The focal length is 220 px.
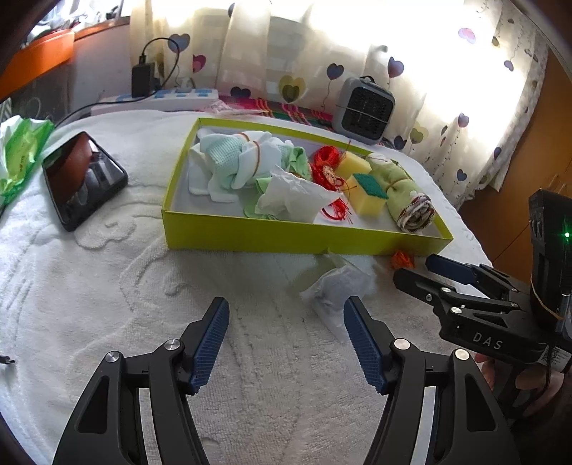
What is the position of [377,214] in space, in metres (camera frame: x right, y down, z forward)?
(0.097, -0.031, 0.217)

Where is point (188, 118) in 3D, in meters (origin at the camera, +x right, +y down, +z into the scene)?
(-0.139, -0.180, 0.258)

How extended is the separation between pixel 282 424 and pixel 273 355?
0.139 ft

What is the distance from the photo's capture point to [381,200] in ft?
0.667

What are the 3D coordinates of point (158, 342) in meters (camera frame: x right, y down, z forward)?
(-0.072, 0.056, 0.100)

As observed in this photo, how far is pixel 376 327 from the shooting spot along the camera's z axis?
8.6 centimetres

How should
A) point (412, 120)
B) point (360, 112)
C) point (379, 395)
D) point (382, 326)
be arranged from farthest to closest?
point (412, 120), point (360, 112), point (379, 395), point (382, 326)

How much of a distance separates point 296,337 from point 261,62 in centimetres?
48.6

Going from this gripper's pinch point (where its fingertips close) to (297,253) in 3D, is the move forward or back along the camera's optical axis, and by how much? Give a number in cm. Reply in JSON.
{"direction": "forward", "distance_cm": 3.3}

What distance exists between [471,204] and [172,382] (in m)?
1.126

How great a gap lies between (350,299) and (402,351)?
0.045 meters

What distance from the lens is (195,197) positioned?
164mm

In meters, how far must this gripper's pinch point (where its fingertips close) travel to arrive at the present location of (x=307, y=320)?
0.022

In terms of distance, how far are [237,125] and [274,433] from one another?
267mm

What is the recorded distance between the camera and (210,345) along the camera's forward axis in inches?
3.27

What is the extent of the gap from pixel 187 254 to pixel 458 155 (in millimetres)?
975

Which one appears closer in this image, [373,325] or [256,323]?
[373,325]

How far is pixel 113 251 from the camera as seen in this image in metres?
0.121

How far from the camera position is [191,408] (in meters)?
0.083

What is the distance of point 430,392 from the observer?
11.6 centimetres

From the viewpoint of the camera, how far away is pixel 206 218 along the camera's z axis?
0.385 ft

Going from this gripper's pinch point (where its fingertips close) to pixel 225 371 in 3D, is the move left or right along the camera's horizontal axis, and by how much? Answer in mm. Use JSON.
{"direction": "left", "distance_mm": 32}

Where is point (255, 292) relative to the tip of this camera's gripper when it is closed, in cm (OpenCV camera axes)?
(-1.9, -0.3, 0.8)

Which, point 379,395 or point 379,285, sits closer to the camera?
point 379,395

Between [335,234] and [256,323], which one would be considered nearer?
[256,323]

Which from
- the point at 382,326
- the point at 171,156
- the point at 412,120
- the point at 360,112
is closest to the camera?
the point at 382,326

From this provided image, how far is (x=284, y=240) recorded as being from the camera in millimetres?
147
